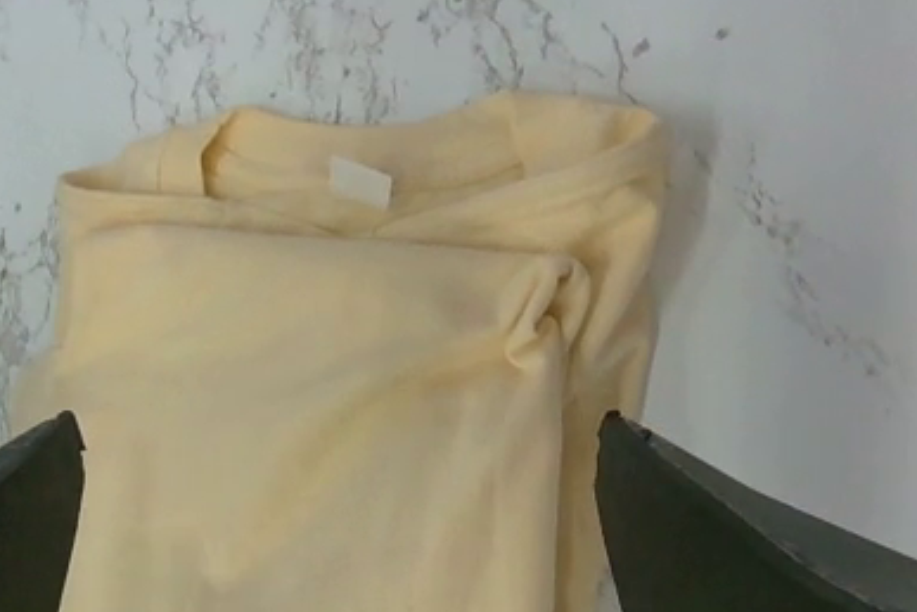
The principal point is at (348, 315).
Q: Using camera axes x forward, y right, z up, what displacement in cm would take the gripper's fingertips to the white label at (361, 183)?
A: (19.9, 0.7, 7.0)
